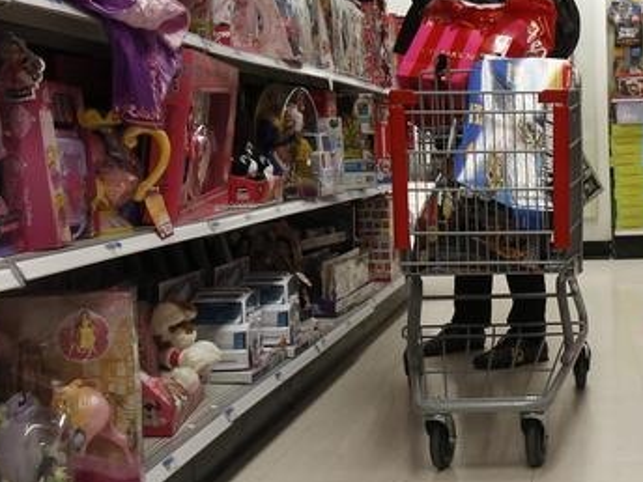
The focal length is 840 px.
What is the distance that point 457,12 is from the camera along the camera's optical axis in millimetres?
2601

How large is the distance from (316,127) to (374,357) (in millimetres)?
1071

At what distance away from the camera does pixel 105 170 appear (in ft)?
6.22

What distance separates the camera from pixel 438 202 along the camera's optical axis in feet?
7.61

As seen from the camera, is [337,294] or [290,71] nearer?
[290,71]

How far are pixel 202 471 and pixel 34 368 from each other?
625 mm

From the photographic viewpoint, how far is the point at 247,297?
2462 millimetres

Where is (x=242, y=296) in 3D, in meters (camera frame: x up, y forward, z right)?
(-0.15, 2.43, -0.21)

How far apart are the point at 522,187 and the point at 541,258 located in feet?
0.71

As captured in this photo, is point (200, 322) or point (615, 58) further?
point (615, 58)

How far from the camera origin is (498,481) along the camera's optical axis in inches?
83.7

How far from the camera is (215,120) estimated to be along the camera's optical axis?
240 centimetres

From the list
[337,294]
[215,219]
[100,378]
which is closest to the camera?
[100,378]

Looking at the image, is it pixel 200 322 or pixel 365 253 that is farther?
pixel 365 253

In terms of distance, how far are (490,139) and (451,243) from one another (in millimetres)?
318

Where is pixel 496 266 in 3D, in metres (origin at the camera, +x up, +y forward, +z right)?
(-0.07, 2.23, 0.47)

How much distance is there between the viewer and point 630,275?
5.33m

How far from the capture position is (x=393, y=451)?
7.93 ft

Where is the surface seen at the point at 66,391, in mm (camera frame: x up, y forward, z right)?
(-274, 1692, -456)

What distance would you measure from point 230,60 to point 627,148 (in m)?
4.38

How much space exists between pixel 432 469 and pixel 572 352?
1.76 feet

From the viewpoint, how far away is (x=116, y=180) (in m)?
1.91

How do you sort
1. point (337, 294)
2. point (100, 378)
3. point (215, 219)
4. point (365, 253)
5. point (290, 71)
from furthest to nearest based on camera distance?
point (365, 253), point (337, 294), point (290, 71), point (215, 219), point (100, 378)
